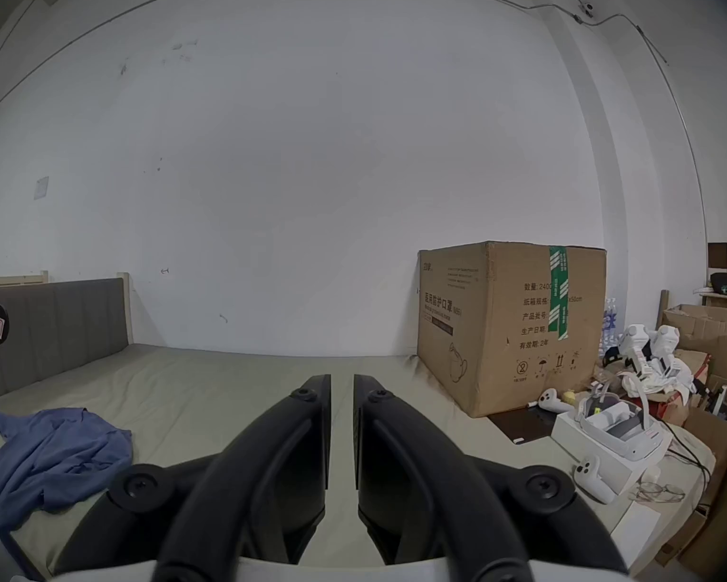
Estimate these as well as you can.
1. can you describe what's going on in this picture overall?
a black two-fingered gripper is pointing out over a wide, pale-covered surface that looks like a bed, up against a plain white wall. there's some crumpled blue fabric on the left and a big cardboard box on the right. the right edge is cluttered with white gadgets, cables and more boxes.
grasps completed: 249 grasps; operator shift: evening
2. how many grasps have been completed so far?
249 grasps have been completed.
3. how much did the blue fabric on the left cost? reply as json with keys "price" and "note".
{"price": null, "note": "can't tell the price from a photo"}
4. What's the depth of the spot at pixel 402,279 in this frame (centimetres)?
It's about 124.8 centimeters away.
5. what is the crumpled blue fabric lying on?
it's lying on the pale-covered bed.
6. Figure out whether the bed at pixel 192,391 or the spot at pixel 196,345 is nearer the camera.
It's the bed at pixel 192,391.
